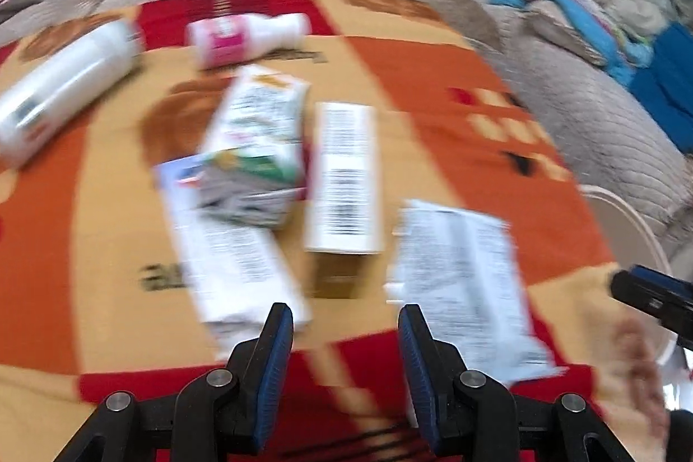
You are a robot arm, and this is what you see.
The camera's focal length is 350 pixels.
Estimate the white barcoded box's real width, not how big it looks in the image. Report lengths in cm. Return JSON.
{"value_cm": 3}
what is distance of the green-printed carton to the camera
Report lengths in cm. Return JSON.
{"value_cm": 17}
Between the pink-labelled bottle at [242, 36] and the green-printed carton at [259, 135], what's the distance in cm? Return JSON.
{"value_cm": 17}
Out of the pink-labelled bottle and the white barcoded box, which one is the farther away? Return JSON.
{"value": "pink-labelled bottle"}
